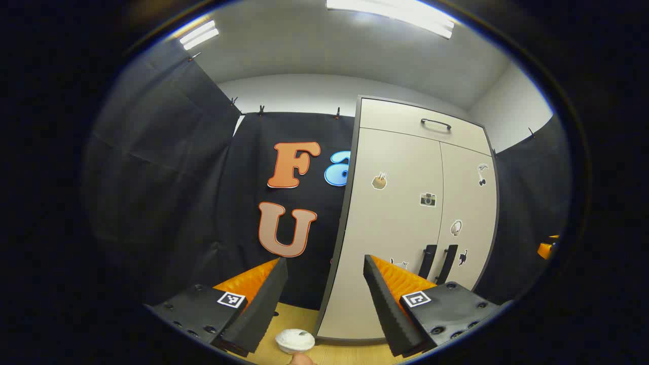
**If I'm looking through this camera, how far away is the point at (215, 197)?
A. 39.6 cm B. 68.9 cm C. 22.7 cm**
B. 68.9 cm

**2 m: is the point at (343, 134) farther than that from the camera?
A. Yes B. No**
B. No

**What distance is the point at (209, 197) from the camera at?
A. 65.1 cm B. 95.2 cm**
A. 65.1 cm

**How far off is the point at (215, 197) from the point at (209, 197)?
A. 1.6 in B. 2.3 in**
A. 1.6 in

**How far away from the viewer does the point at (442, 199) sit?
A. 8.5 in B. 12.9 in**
B. 12.9 in

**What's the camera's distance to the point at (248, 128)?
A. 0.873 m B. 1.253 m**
A. 0.873 m

